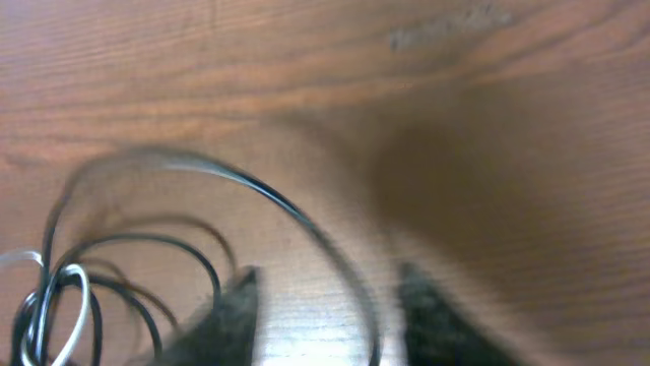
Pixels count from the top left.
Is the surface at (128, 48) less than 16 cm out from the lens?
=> No.
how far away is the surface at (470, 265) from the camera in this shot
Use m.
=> About 0.193 m.
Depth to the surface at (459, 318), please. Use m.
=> About 0.064 m.
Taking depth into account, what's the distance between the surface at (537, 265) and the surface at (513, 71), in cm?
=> About 12.2 cm.
